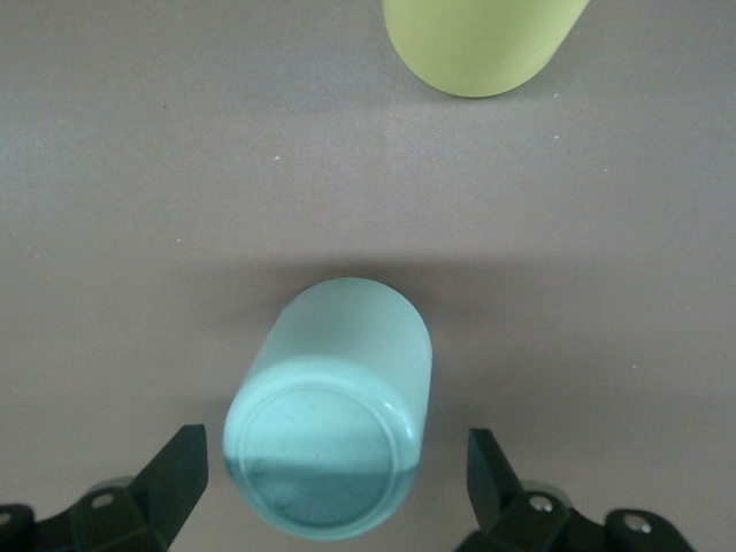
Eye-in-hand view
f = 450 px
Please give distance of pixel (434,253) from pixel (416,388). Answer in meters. 0.071 meters
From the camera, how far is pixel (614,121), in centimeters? 18.1 centimeters
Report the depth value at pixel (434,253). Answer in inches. 7.6 inches
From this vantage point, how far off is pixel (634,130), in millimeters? 181 millimeters
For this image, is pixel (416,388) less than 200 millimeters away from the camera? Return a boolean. true
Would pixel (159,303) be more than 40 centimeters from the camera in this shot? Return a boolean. false
